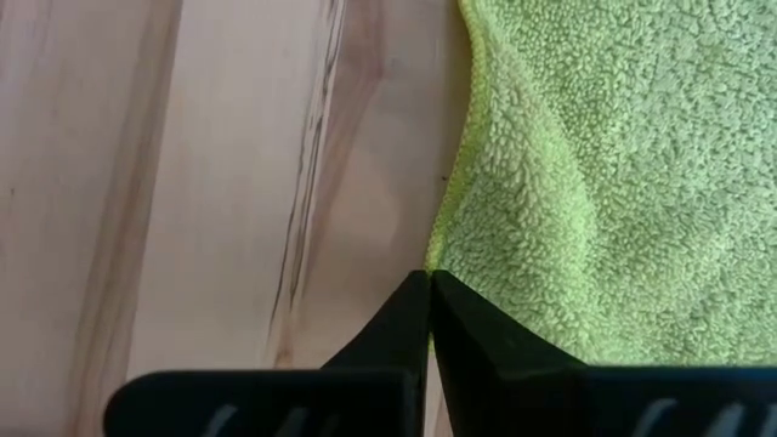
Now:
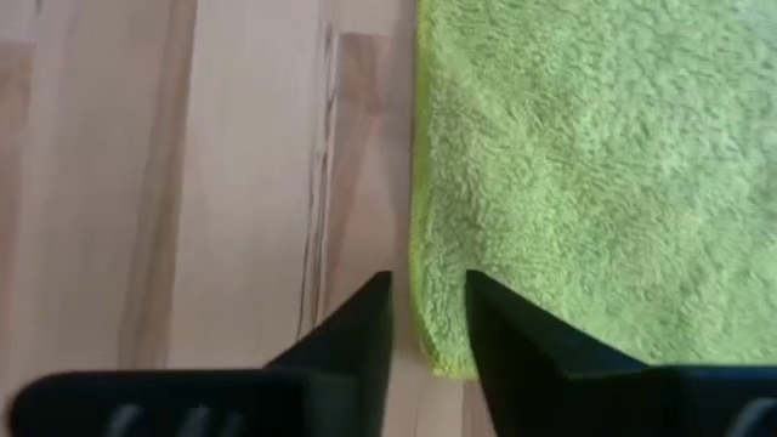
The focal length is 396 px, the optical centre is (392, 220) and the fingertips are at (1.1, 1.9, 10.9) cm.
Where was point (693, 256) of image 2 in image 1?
[709, 285]
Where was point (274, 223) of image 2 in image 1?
[257, 190]
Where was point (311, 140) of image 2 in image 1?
[306, 100]
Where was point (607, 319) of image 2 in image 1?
[622, 344]
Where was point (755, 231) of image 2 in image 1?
[774, 263]
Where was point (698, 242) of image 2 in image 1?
[716, 270]
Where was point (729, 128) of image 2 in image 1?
[763, 152]
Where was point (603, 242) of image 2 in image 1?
[624, 261]
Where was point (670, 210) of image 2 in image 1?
[695, 234]
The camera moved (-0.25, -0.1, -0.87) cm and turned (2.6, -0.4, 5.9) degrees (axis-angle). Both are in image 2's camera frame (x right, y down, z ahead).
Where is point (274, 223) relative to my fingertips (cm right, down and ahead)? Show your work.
Match in image 1: (257, 190)
Lens distortion: small, but the parallax is too slight for a reliable depth
Depth ≈ 11.7 cm
Right of the camera = (x − centre x) × depth / focal length = (274 − 392) × 11.7 / 396 = -3.5 cm
Down from the camera = (y − centre y) × depth / focal length = (223 − 220) × 11.7 / 396 = 0.1 cm
Offset = (right, down, depth) − fingertips = (-3.5, 0.1, 11.7) − (1.1, 1.9, 10.9) = (-4.6, -1.8, 0.8) cm
Between the fingers? maybe
